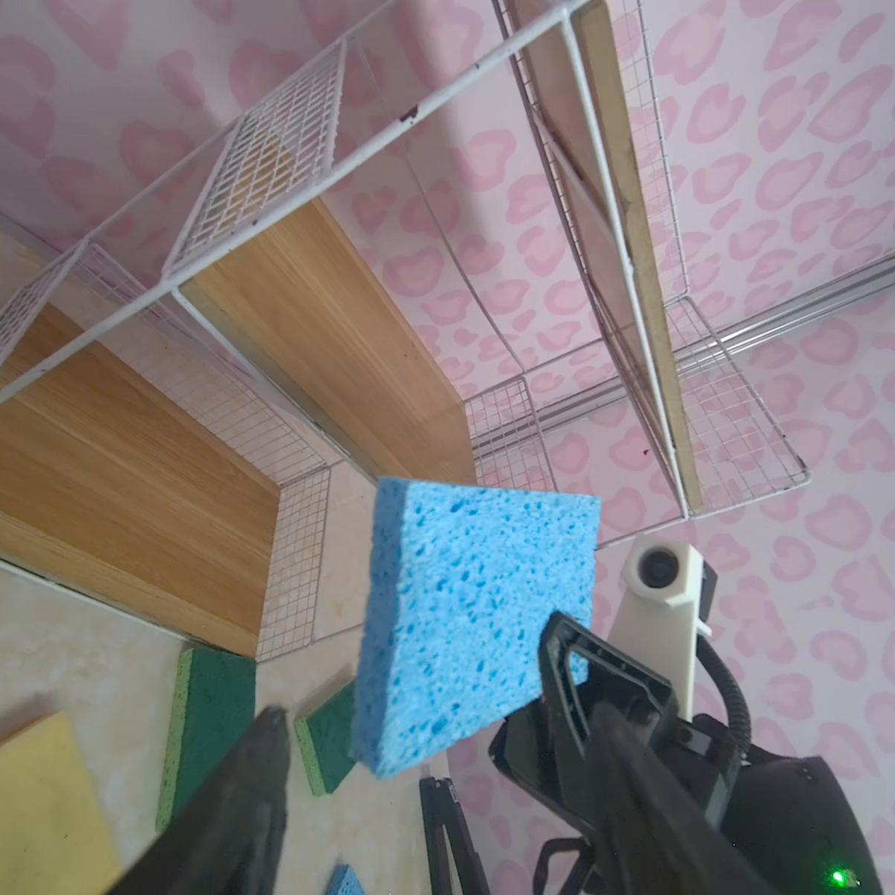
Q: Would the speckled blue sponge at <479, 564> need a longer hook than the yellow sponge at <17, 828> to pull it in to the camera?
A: no
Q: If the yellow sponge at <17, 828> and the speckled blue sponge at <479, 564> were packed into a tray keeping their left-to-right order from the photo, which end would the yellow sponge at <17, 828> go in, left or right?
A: left
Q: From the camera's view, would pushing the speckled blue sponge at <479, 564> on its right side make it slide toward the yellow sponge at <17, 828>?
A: yes
